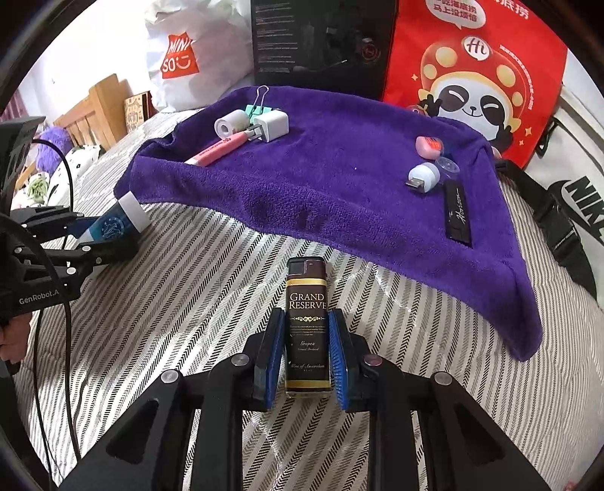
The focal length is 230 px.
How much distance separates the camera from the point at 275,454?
8.3cm

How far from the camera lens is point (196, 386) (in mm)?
67

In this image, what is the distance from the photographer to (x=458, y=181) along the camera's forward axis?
0.580 ft

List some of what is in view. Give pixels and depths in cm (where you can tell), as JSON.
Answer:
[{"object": "lighter", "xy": [307, 332], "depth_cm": 11.3}, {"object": "bag", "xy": [475, 76]}, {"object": "bedcover", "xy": [196, 302], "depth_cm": 13.0}]

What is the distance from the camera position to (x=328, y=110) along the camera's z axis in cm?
25.2

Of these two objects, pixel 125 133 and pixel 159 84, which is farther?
pixel 125 133

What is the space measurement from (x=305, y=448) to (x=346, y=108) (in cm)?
32.5

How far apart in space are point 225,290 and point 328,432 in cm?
10.1

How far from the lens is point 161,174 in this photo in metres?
0.162

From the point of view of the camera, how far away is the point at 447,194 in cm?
16.7

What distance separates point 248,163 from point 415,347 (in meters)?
0.201

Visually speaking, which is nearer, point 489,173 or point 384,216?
point 384,216

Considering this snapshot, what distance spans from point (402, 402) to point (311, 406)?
6.1 centimetres

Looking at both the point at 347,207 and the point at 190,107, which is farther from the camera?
the point at 190,107

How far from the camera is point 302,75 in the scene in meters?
0.269

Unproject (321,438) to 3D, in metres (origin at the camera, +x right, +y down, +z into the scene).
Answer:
(0.007, 0.090, 0.089)

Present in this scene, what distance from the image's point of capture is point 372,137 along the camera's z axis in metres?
0.230

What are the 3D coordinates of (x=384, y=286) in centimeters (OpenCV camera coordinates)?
(4.8, 1.8, 13.7)
